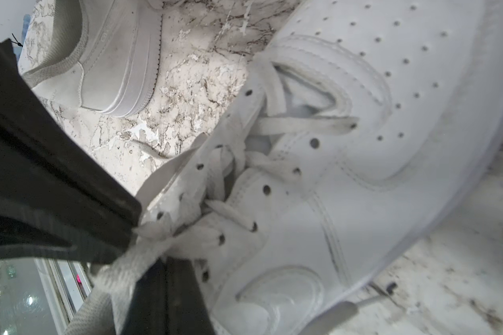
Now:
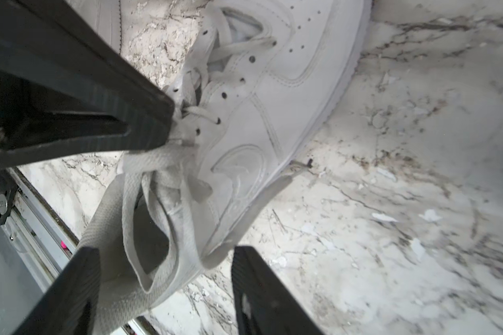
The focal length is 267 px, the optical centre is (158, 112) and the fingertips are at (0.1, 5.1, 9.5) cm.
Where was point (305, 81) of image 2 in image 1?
[400, 186]
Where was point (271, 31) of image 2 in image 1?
[349, 108]
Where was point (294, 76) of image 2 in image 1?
[382, 175]
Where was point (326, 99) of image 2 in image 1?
[434, 213]
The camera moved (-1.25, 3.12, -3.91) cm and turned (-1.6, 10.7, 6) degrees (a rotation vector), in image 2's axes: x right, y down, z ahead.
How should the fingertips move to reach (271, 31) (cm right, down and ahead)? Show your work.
In image 1: (349, 108)
Lens distortion: small, but non-square pixels can throw off triangulation
Estimated depth ≈ 14.8 cm
Right of the camera ≈ 6.3 cm
Down from the camera ≈ -4.2 cm
Offset = (right, down, depth) − fingertips = (6.3, -4.2, 14.8) − (0.1, 5.1, 9.5) = (6.2, -9.3, 5.3) cm
Is that point where the fingertips would close? no
